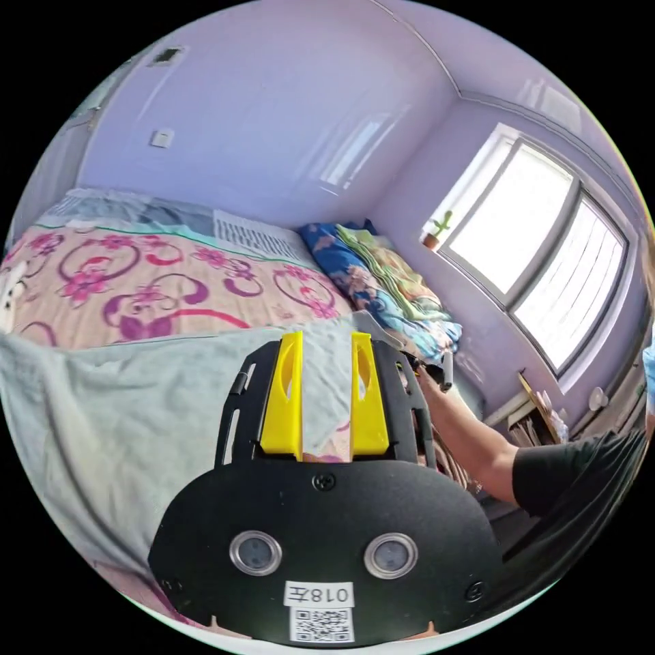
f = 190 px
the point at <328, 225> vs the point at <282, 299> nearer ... the point at <282, 299>
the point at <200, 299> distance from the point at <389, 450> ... 544 mm
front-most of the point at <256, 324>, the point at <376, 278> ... the point at <256, 324>
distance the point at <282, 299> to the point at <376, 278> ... 614 mm
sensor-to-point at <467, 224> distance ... 1204 mm
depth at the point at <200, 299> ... 441 mm
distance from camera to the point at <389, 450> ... 62 mm
